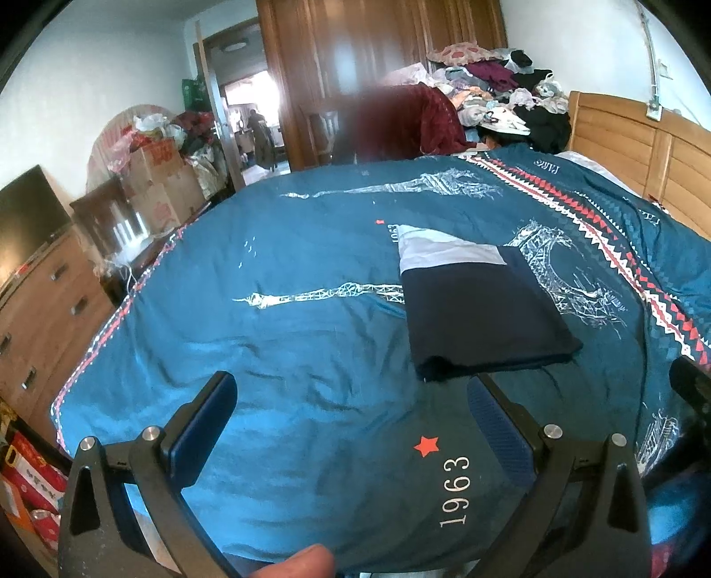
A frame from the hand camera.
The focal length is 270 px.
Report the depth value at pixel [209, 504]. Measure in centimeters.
about 22.0 centimeters
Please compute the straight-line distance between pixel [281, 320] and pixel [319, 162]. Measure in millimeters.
about 1925 millimeters
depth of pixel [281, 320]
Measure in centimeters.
about 46.4 centimeters
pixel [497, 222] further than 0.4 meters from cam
yes
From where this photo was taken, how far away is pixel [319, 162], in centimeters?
about 202.0 centimeters
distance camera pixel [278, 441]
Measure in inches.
about 11.4 inches
